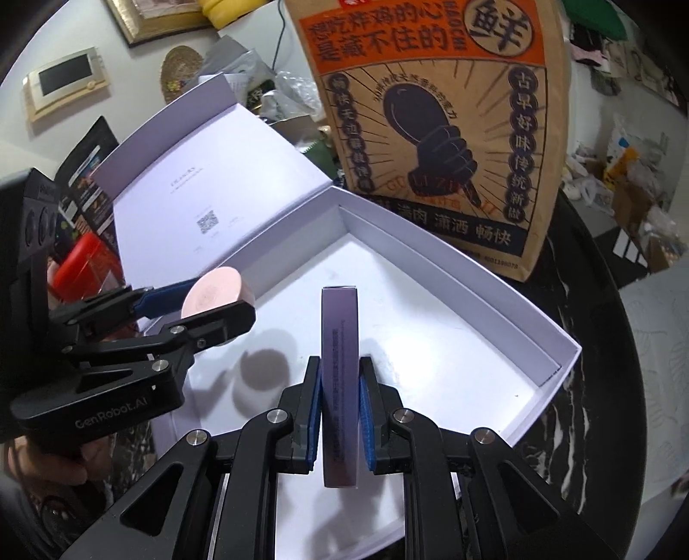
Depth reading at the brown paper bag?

That's 0.126 metres.

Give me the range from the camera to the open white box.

It's roughly 0.120 metres from the lens.

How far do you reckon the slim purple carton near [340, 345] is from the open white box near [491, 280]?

Close to 0.084 metres.

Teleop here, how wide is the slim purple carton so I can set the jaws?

roughly 0.014 metres

